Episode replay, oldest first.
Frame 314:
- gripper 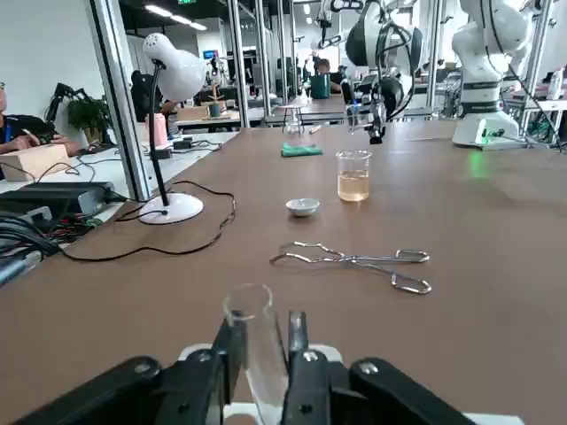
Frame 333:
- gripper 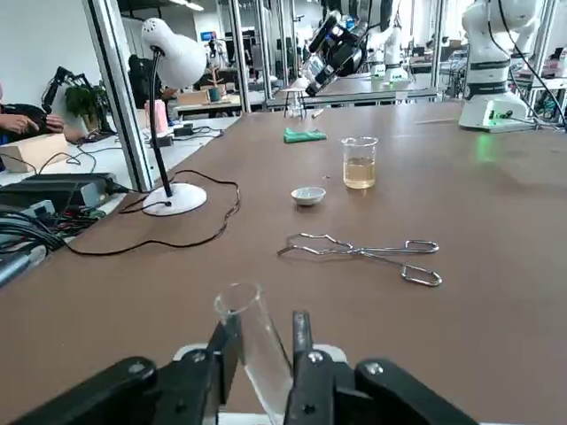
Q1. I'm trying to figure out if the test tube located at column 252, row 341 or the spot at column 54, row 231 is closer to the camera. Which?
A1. the test tube located at column 252, row 341

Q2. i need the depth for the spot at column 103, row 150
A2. roughly 56.0 inches

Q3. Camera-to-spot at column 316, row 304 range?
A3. roughly 16.3 inches

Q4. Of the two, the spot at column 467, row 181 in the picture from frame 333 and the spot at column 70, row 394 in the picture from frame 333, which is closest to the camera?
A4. the spot at column 70, row 394 in the picture from frame 333

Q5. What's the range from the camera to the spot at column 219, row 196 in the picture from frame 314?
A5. roughly 33.8 inches

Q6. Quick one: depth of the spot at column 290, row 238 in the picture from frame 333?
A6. roughly 22.4 inches

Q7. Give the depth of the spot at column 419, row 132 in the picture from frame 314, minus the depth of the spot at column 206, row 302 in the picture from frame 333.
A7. 42.2 inches

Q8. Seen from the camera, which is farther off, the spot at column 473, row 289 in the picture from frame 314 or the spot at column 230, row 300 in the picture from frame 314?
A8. the spot at column 473, row 289 in the picture from frame 314

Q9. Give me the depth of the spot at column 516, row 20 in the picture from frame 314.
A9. roughly 38.5 inches

